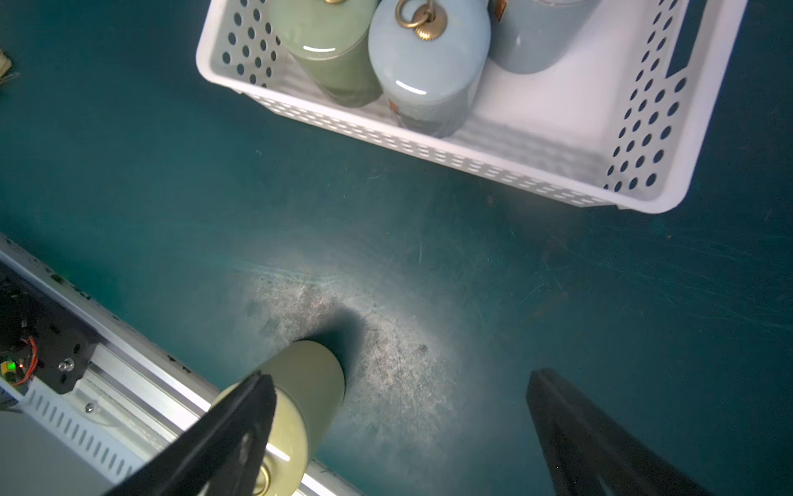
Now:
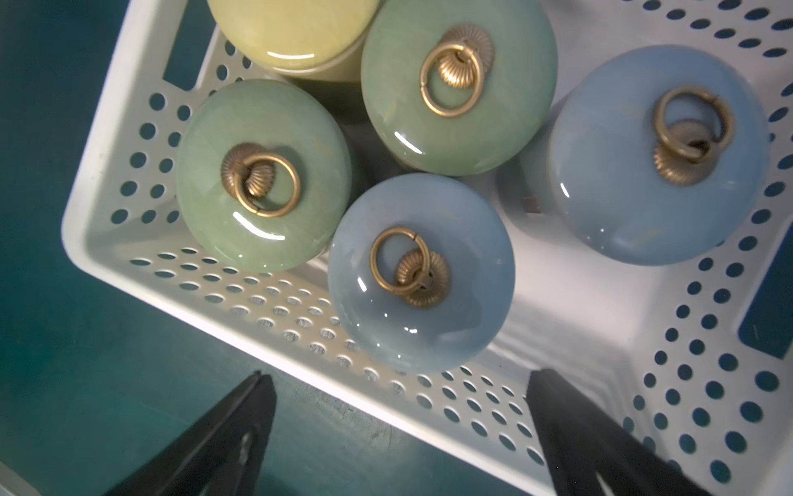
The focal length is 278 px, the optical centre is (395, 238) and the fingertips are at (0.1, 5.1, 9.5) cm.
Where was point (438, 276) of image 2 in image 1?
[439, 14]
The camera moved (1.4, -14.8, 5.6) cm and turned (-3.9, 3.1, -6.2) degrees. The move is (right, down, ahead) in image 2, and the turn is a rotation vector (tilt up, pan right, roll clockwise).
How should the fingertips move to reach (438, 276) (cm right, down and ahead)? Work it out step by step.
In image 1: (439, 14)
Lens distortion: small, but non-square pixels can throw off triangulation
Depth ≈ 10.7 cm
Right of the camera = (x − centre x) × depth / focal length = (438 − 395) × 10.7 / 278 = 1.7 cm
Down from the camera = (y − centre y) × depth / focal length = (276 − 238) × 10.7 / 278 = 1.5 cm
Offset = (right, down, depth) − fingertips = (1.7, 1.5, 10.7) − (0.1, 5.1, 9.5) = (1.6, -3.6, 1.2) cm
Is that point where the fingertips would close? no
